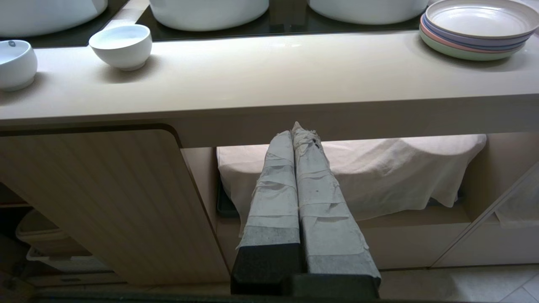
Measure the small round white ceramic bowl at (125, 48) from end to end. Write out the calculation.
Real size ~ 10.1 cm
Opposite edges: (97, 55), (152, 42)
Size in pixels = sqrt((152 - 97)**2 + (55 - 42)**2) = 57 px
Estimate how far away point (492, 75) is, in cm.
50.0
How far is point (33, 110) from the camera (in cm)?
45.9
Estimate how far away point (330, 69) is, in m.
0.526
